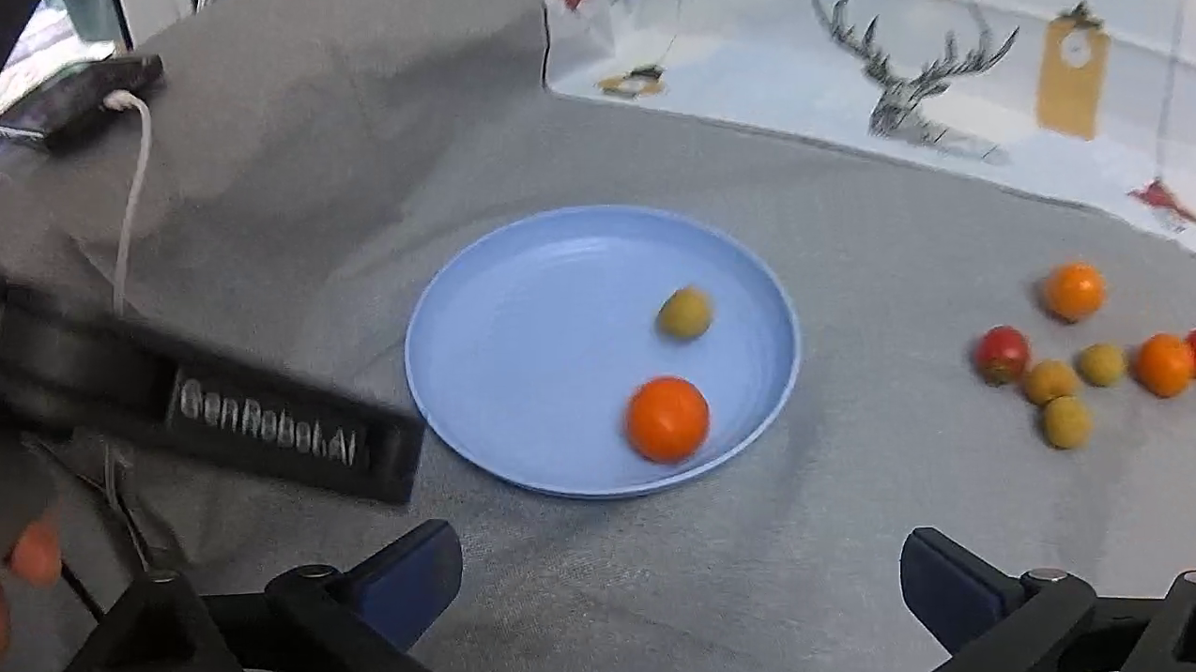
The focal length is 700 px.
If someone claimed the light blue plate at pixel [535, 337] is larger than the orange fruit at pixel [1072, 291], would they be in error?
no
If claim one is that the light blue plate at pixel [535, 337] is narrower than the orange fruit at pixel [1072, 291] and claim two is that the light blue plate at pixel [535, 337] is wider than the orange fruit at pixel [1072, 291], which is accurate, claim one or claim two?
claim two
